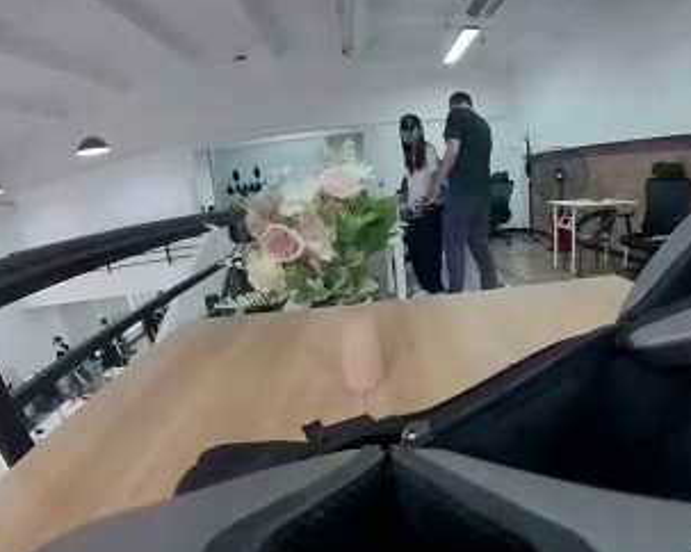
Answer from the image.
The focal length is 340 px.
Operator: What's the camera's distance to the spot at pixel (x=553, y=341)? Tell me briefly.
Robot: Looking through the camera, the spot at pixel (x=553, y=341) is about 51.8 cm away.
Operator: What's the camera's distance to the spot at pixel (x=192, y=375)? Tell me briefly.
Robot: Looking through the camera, the spot at pixel (x=192, y=375) is about 57.0 cm away.
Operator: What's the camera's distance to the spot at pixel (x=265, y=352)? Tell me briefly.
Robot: Looking through the camera, the spot at pixel (x=265, y=352) is about 63.2 cm away.
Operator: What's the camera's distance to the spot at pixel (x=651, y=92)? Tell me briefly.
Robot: Looking through the camera, the spot at pixel (x=651, y=92) is about 235.1 cm away.
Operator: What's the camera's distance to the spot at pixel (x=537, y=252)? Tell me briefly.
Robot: Looking through the camera, the spot at pixel (x=537, y=252) is about 404.7 cm away.
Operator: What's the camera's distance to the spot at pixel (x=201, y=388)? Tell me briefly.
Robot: Looking through the camera, the spot at pixel (x=201, y=388) is about 52.3 cm away.
